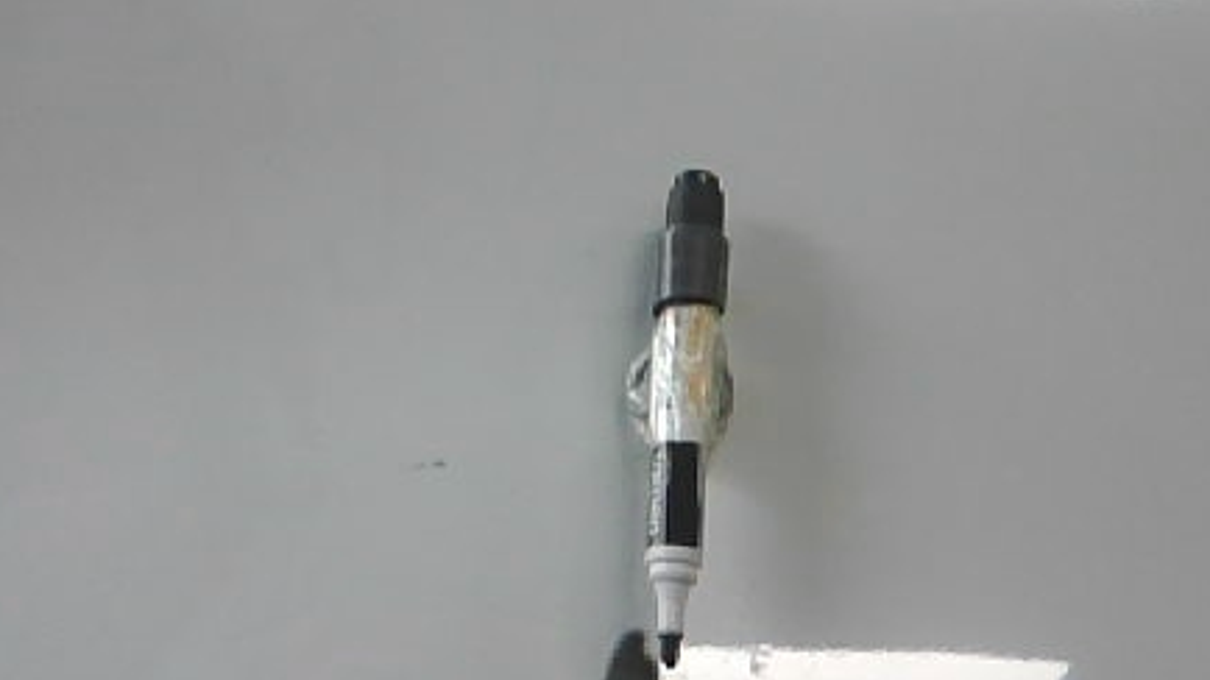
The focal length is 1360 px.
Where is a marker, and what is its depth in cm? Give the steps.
Location: (690, 363)
Endpoints: (675, 180), (691, 592)
Apparent span = sqrt((691 - 675)**2 + (592 - 180)**2) = 412 px
True span ~ 11.5 cm
Depth = focal length * true span / apparent span = 1360 * 11.5 / 412 = 38.0 cm
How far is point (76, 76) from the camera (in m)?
0.403
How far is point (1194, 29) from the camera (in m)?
0.421
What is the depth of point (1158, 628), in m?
0.380
